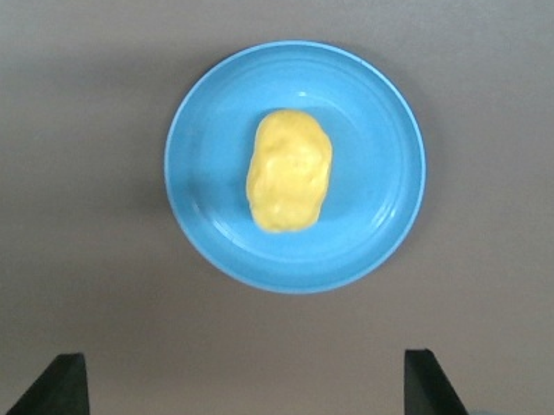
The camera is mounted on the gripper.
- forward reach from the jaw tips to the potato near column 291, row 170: 21cm.
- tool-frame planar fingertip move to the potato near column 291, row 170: Right: 2cm, up: 3cm.
